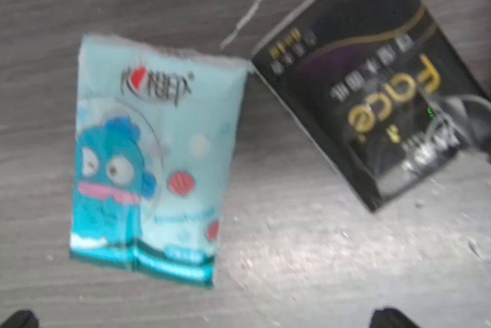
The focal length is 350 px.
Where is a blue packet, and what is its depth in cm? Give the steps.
Pixel: (156, 108)
Edge pixels: (127, 267), (166, 50)
Apparent size = sqrt((166 - 127)**2 + (267 - 50)**2) = 220 px
Real size ~ 6.9 cm
Distance from the camera = focal length * real size / apparent size = 350 * 6.9 / 220 = 11.0 cm
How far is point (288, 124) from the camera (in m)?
0.13
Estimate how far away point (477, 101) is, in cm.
10.1
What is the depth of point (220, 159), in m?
0.11
